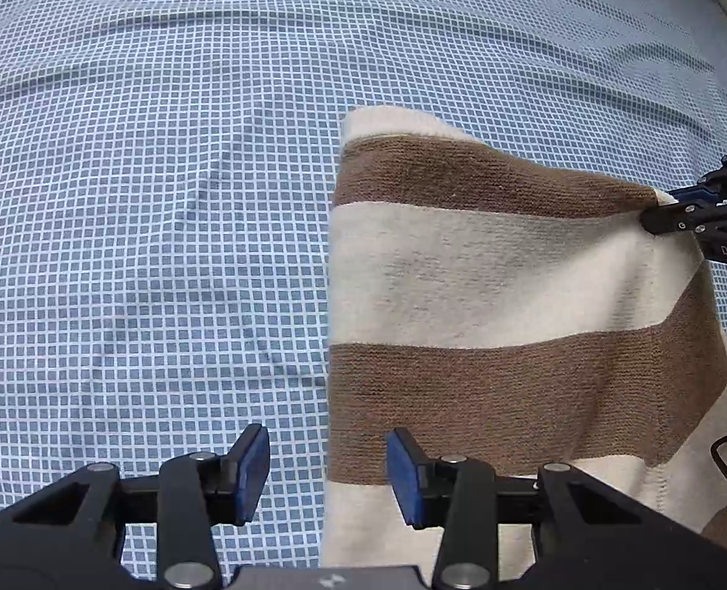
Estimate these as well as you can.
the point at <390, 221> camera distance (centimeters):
24.8
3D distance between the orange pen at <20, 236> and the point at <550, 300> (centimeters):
not in the image
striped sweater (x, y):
<509, 318>
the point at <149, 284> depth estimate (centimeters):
24.5
